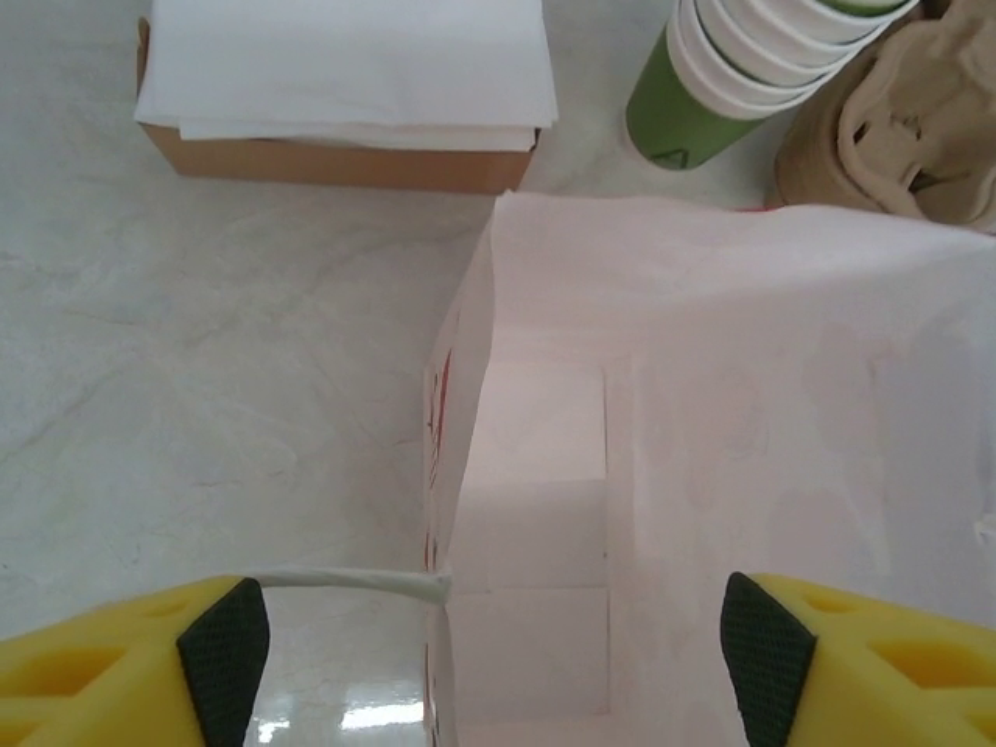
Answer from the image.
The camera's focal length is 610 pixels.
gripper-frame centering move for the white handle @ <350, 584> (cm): 8 left and 19 down
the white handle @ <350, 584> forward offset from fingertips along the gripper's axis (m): 0.19
